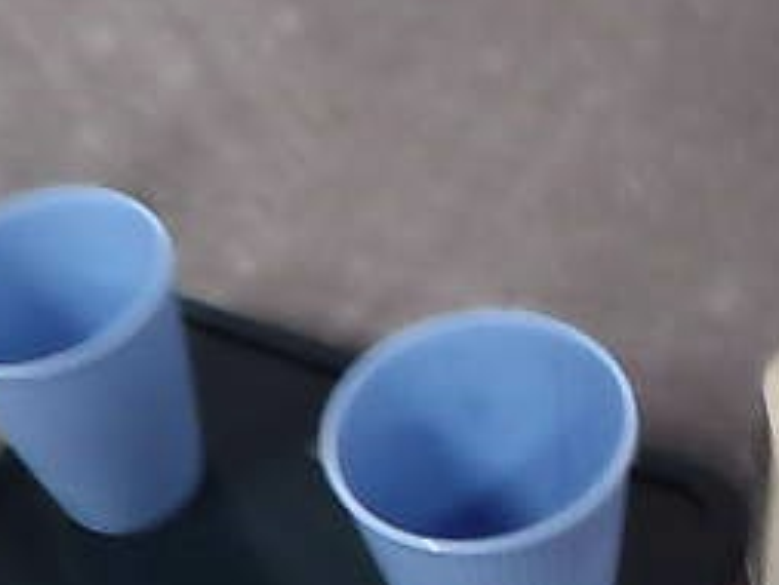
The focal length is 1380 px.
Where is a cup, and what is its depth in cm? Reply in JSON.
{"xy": [478, 435], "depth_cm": 42.1}
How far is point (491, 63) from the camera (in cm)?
62.9
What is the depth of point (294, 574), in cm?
47.7
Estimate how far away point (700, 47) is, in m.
0.61
